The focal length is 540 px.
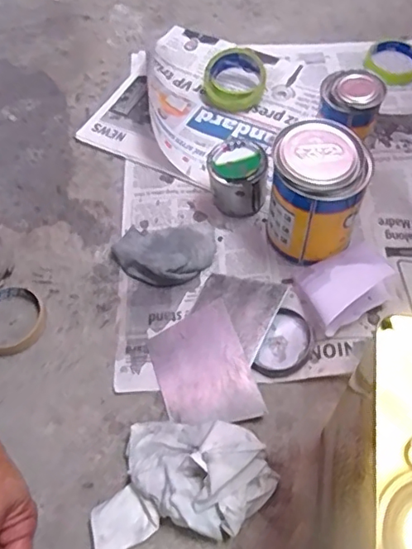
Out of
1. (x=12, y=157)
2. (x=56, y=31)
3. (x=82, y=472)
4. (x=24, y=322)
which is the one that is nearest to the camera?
(x=82, y=472)

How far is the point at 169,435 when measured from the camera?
54.1 centimetres

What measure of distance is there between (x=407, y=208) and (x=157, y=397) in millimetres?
400

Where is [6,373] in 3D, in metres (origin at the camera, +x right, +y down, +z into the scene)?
(-0.223, 0.111, 0.604)

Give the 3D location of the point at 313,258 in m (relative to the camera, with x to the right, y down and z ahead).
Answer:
(0.129, -0.019, 0.641)

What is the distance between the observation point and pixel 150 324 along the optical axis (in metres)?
0.625

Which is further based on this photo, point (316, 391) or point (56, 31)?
point (56, 31)

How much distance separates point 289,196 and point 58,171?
361 mm

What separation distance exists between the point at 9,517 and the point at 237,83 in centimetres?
66.5

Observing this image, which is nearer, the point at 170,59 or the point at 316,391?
the point at 316,391

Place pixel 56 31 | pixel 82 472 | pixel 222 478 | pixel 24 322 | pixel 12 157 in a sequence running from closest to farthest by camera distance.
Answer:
1. pixel 222 478
2. pixel 82 472
3. pixel 24 322
4. pixel 12 157
5. pixel 56 31

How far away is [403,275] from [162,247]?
0.944 ft

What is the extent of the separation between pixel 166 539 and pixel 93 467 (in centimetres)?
10.1

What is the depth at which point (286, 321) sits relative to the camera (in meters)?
0.603

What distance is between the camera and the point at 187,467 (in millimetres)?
500

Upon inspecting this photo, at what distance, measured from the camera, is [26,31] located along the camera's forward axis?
93.0 centimetres

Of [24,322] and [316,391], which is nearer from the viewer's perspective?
[316,391]

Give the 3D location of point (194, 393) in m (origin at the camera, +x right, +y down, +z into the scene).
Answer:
(-0.012, 0.129, 0.574)

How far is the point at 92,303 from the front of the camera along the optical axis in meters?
0.648

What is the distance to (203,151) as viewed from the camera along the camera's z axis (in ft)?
2.481

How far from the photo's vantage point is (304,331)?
594 millimetres

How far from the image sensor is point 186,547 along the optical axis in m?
0.501

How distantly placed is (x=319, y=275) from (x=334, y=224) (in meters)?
0.060
